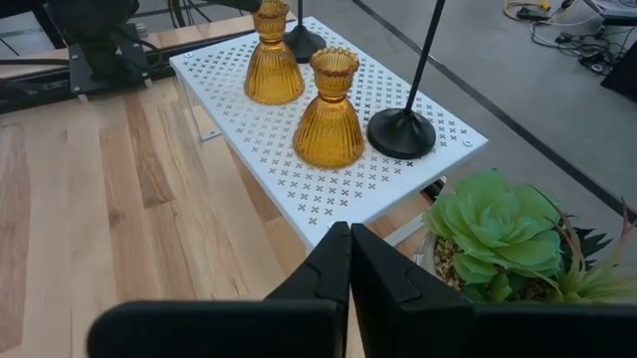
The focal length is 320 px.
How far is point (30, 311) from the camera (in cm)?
33.9
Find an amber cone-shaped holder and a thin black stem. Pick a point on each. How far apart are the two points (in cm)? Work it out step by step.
Amber cone-shaped holder: at (328, 135), depth ≈ 28.3 cm
Thin black stem: at (428, 39), depth ≈ 24.8 cm
Difference in the image plane ≈ 10.3 cm
Depth difference = 28.3 - 24.8 = 3.5 cm
Distance = √(difference in the image plane² + depth difference²) = √(10.3² + 3.5²) = 10.9 cm
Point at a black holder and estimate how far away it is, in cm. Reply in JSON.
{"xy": [401, 132], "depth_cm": 30.8}
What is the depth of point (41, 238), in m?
0.39
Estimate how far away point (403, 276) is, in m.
0.07
